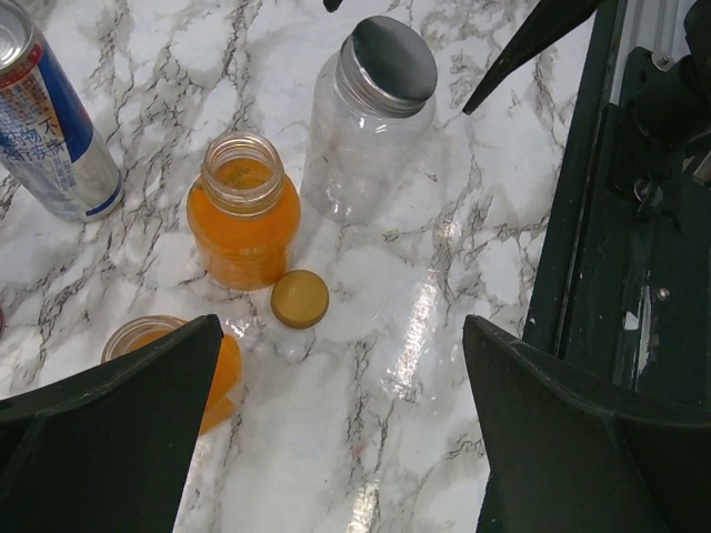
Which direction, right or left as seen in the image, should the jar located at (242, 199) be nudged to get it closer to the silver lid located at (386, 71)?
right
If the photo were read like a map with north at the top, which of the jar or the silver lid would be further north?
the silver lid
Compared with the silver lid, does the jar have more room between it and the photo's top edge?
yes
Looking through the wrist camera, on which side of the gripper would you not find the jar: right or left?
right
